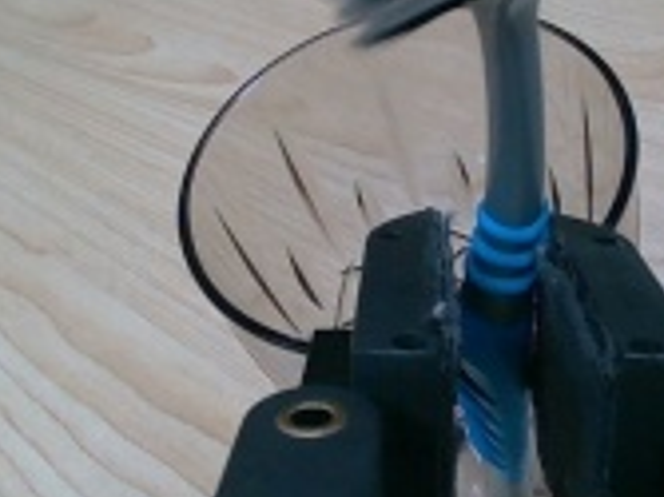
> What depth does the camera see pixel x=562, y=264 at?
Around 9 cm.
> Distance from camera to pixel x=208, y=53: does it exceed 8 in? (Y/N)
Y.
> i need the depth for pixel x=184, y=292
It's about 28 cm away.
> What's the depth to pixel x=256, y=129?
Looks like 17 cm.
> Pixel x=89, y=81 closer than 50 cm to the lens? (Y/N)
Y.
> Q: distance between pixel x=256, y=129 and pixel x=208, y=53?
The distance is about 19 cm.
